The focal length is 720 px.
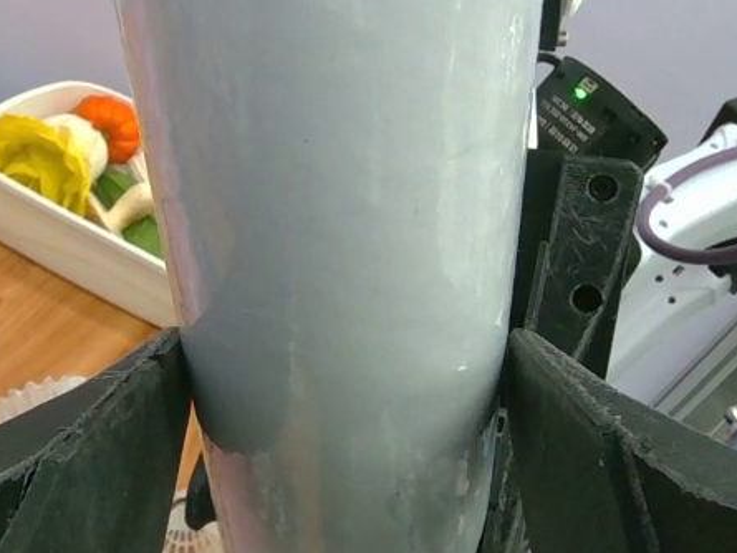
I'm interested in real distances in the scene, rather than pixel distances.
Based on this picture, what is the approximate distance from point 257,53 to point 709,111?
745 millimetres

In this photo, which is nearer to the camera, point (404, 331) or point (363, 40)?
point (363, 40)

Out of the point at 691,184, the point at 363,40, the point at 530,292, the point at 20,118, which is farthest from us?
the point at 20,118

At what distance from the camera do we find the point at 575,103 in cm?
28.3

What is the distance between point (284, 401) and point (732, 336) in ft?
2.636

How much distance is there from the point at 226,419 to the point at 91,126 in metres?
0.724

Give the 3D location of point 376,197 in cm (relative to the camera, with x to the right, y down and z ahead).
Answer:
(0.1, -1.0, 9.5)

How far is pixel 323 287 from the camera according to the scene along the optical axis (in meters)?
0.101

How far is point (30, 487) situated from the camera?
73 mm

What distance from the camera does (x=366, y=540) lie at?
0.128 meters

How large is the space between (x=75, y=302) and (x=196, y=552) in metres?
0.266

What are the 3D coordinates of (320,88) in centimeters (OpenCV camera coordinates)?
(-0.6, -2.3, 8.6)

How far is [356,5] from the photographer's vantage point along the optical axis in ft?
0.268

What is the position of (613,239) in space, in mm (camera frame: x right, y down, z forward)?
(68, -10, 199)

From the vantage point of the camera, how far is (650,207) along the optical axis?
0.408 m

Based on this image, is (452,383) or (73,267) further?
(73,267)

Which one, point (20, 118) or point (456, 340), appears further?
point (20, 118)

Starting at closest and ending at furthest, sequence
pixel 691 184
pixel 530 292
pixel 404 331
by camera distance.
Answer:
1. pixel 404 331
2. pixel 530 292
3. pixel 691 184

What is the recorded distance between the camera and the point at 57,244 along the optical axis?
0.622m

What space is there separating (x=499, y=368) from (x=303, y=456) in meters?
0.039

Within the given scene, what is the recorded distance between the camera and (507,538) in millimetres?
161

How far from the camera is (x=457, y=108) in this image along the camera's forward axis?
3.67 inches

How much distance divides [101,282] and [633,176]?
21.38 inches
